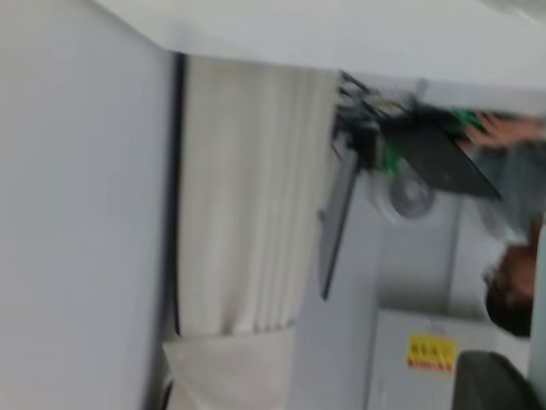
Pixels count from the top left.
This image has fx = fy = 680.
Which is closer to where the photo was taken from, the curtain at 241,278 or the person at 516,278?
curtain
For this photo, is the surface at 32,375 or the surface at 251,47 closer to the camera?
surface at 32,375
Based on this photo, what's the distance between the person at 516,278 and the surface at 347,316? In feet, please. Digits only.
5.2
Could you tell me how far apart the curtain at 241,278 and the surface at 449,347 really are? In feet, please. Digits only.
9.1
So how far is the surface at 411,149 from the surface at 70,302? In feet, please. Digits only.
4.8
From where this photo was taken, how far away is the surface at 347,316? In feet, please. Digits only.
11.3
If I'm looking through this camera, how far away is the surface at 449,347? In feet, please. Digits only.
11.0
